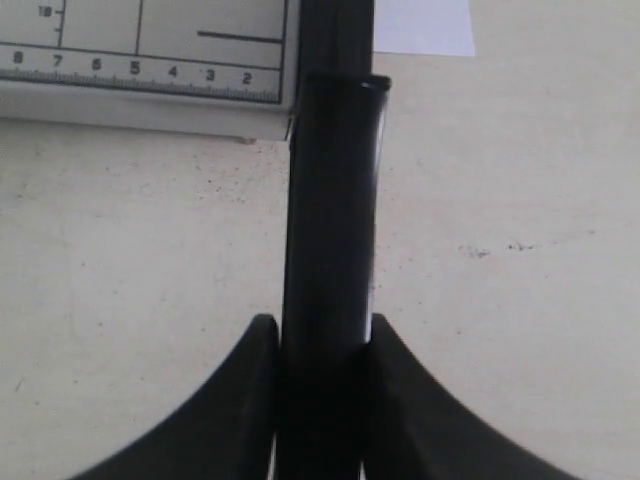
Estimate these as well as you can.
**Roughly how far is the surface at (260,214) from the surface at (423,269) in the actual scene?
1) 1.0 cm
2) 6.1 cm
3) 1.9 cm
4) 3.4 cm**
2

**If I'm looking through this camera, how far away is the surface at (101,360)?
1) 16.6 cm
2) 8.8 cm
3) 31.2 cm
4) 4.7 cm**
1

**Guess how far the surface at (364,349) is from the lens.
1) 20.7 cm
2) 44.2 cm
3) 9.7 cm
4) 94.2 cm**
3

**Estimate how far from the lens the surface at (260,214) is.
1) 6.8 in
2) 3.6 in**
1

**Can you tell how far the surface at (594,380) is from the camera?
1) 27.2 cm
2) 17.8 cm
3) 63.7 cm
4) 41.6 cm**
2

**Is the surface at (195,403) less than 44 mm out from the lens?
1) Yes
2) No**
2

